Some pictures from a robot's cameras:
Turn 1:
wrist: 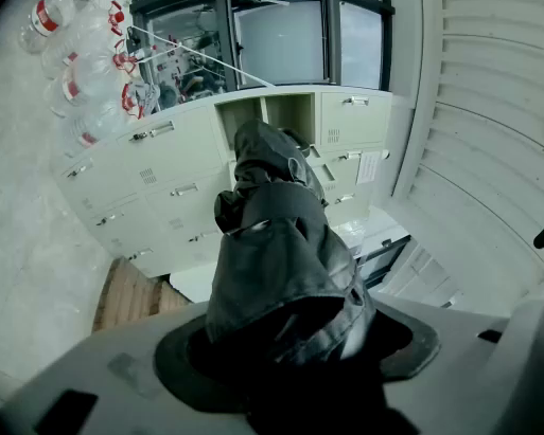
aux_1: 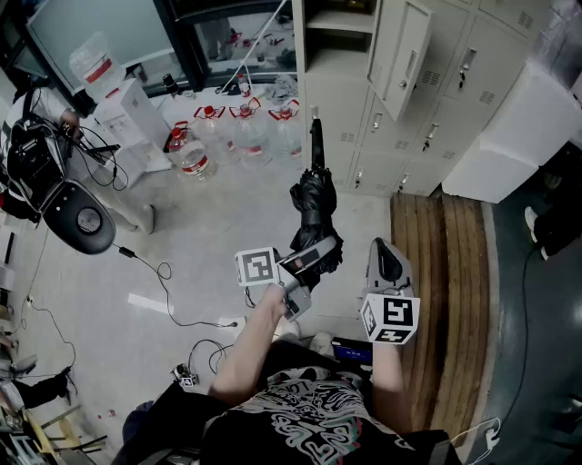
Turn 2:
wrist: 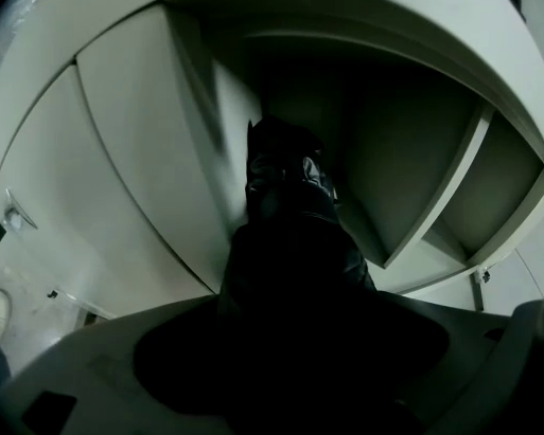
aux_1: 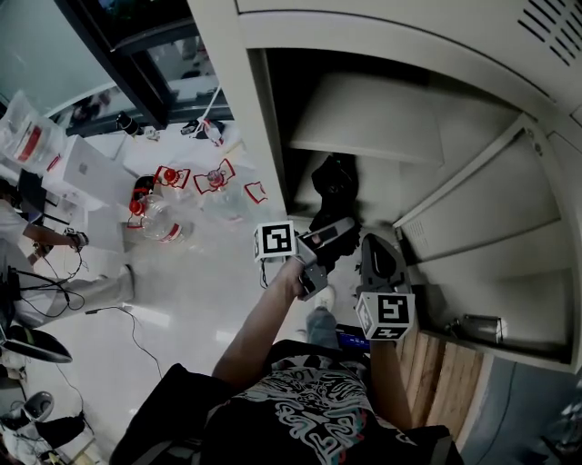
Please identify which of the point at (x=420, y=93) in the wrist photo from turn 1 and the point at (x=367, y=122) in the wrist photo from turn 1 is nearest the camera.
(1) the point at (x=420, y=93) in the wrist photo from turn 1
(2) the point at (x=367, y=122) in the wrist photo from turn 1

2

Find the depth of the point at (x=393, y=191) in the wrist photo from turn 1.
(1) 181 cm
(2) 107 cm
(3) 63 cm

1

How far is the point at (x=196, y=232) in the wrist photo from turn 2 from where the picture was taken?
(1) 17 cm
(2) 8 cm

2

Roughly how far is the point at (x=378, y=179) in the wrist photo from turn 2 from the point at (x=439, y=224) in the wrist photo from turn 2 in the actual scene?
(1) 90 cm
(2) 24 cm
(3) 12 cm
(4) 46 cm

2

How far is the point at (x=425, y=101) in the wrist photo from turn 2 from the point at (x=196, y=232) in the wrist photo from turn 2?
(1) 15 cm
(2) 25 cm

2

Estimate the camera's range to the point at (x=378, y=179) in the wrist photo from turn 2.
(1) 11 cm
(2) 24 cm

2

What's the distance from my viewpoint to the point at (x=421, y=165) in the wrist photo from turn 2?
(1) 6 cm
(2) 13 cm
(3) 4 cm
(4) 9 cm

2

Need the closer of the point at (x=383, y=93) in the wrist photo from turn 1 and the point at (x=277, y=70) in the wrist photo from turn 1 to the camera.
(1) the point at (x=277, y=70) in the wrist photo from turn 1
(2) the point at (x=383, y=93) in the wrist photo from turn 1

2

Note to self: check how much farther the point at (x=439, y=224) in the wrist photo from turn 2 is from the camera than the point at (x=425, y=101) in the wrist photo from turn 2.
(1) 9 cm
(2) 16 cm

2

